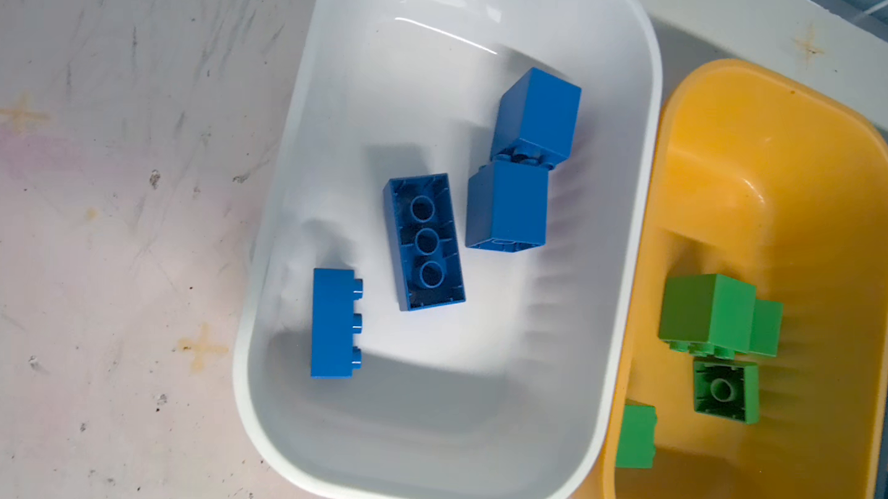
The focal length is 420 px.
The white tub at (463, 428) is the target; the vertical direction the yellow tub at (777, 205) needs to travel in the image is down.
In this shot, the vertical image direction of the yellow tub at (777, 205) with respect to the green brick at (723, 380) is up.
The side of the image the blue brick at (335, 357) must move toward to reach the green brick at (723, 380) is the right.
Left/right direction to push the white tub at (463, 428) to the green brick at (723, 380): right.
